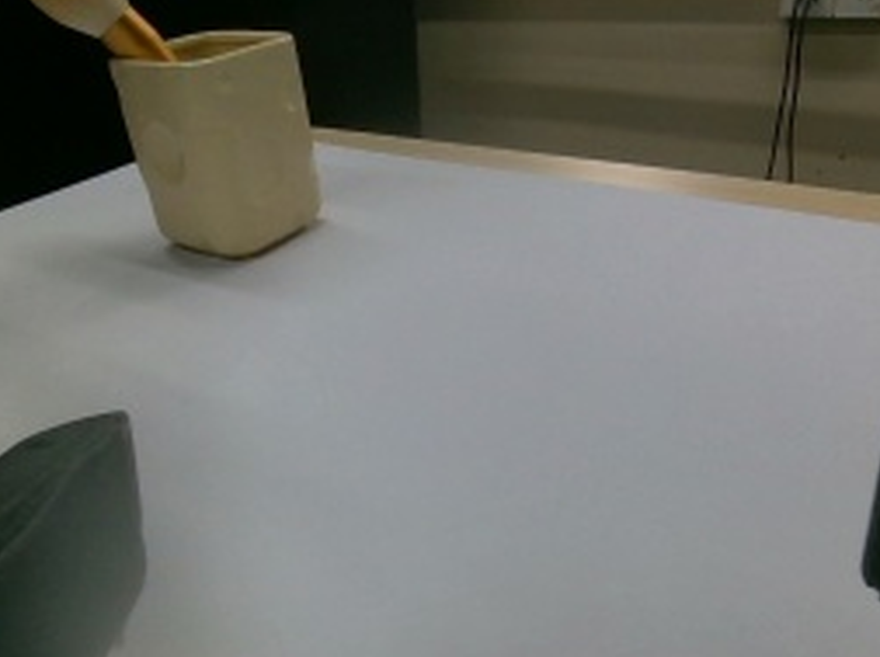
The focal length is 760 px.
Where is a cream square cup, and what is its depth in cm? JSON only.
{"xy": [217, 119], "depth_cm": 38.8}
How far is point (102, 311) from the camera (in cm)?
39.7
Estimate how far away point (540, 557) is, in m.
0.223
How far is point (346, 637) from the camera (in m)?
0.206
